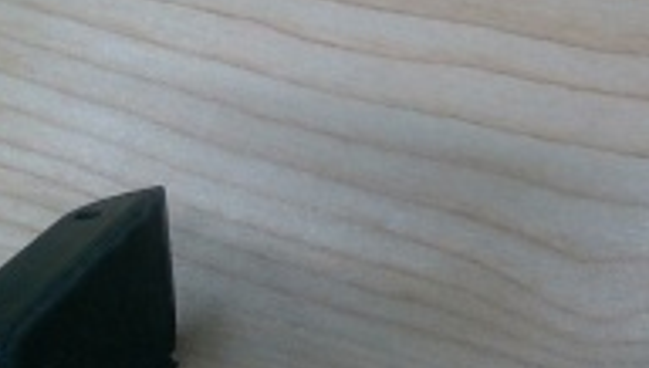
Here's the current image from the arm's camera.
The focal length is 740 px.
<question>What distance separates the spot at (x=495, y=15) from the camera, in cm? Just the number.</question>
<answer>12.6</answer>
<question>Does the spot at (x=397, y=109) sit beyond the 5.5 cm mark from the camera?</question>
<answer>yes</answer>
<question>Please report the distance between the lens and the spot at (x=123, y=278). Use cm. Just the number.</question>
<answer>7.8</answer>
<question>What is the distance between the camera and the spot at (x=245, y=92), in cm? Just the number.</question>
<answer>12.3</answer>
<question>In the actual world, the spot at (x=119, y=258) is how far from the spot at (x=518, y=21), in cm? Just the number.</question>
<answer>8.1</answer>
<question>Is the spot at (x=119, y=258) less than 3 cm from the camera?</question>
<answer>no</answer>
